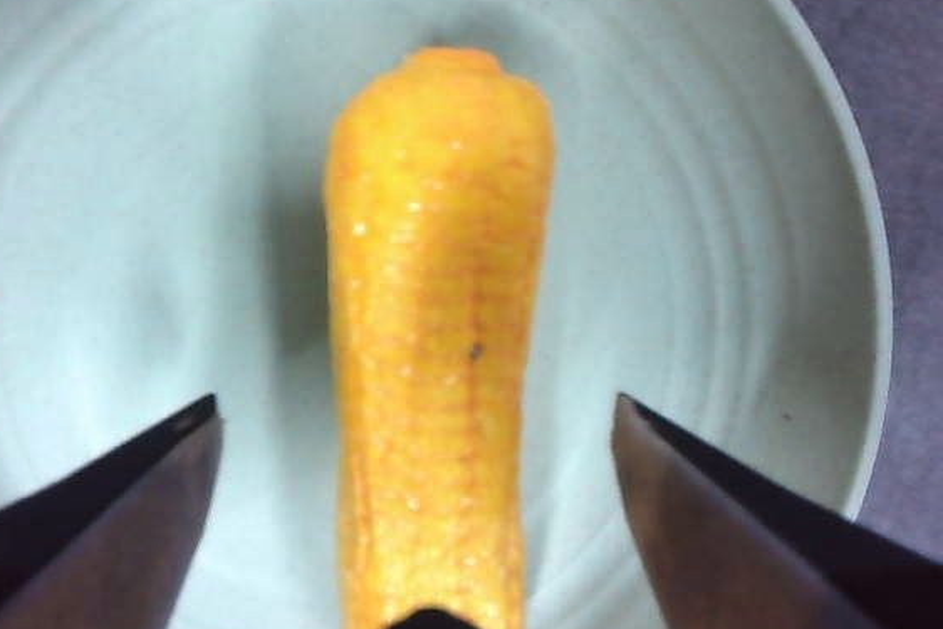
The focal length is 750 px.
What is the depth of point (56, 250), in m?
0.154
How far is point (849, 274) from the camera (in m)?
0.147
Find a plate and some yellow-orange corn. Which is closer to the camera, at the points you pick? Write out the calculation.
Plate: at (121, 52), depth: about 14.8 cm
Yellow-orange corn: at (437, 176), depth: about 12.3 cm
Compare the depths: 12.3 < 14.8
Answer: yellow-orange corn
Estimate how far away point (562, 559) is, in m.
0.171
